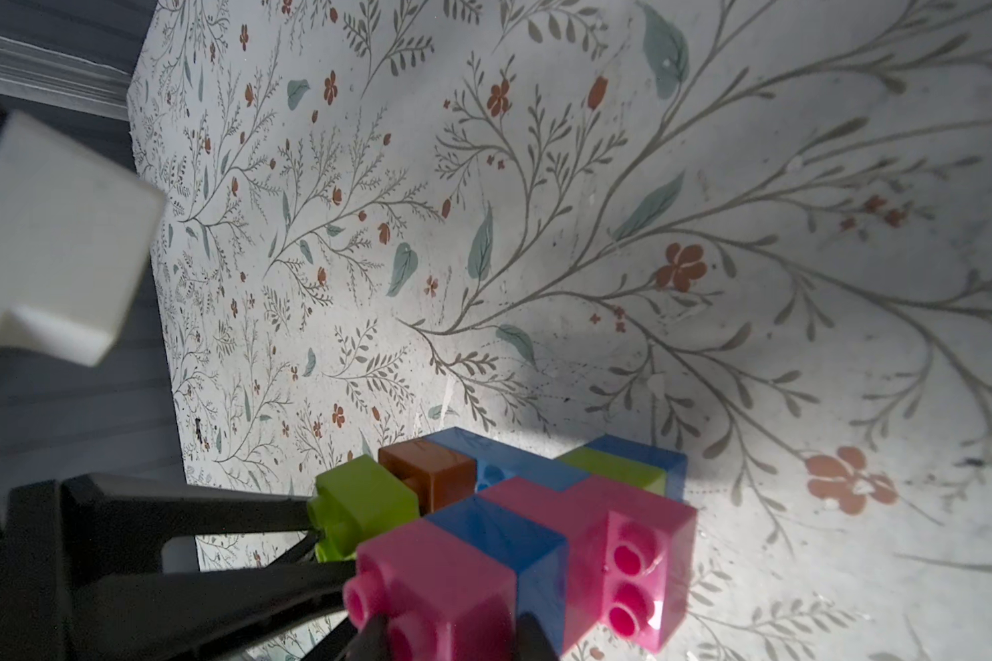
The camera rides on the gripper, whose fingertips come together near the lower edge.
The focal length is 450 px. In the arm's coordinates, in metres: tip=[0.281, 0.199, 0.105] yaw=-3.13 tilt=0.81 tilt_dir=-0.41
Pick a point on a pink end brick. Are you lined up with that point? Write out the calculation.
Pink end brick: at (649, 521)
Spot straight below the gripper: (462, 637)
Error right in the image ≈ 0.019 m
Error up in the image ≈ 0.015 m
Image right, in the arm's axes = (cos(yaw), sin(yaw)) = (cos(-3.13), sin(-3.13)) = (-1.000, -0.012)
Image up, in the arm's axes = (-sin(yaw), cos(yaw)) = (0.012, -1.000)
Move = error right · image right + error up · image up = 0.019 · (-1.000, -0.012) + 0.015 · (0.012, -1.000) = (-0.019, -0.015) m
Goal = tip + move = (0.281, 0.199) + (-0.019, -0.015) = (0.262, 0.184) m
Length of the move = √((-0.019)² + (-0.015)²) = 0.024 m
Lined up (within 0.02 m)? 0.024 ≥ 0.02, so no
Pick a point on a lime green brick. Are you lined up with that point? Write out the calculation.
Lime green brick: at (364, 502)
Spot straight below the gripper: (462, 637)
Error right in the image ≈ -0.050 m
Error up in the image ≈ 0.011 m
Image right, in the arm's axes = (cos(yaw), sin(yaw)) = (cos(-3.13), sin(-3.13)) = (-1.000, -0.012)
Image up, in the arm's axes = (-sin(yaw), cos(yaw)) = (0.012, -1.000)
Move = error right · image right + error up · image up = -0.050 · (-1.000, -0.012) + 0.011 · (0.012, -1.000) = (0.050, -0.010) m
Goal = tip + move = (0.281, 0.199) + (0.050, -0.010) = (0.331, 0.189) m
Length of the move = √(0.050² + (-0.010)²) = 0.051 m
Lined up (within 0.02 m)? 0.051 ≥ 0.02, so no
